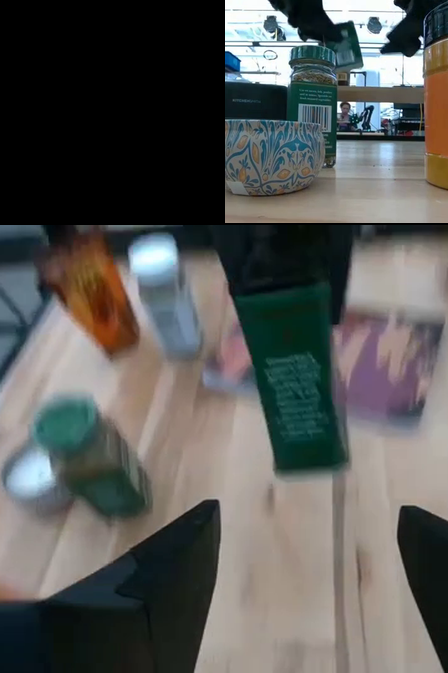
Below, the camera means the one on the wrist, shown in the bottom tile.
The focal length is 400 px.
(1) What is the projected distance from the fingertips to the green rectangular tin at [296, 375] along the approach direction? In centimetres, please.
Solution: Around 3.6 cm to go.
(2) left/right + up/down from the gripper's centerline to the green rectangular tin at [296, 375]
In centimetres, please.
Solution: 0.4 cm left and 3.3 cm up should do it.
